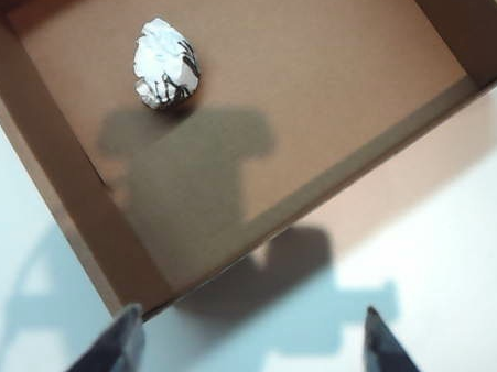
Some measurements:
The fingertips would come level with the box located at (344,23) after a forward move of 206 mm.
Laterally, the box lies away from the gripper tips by 31 mm to the right.
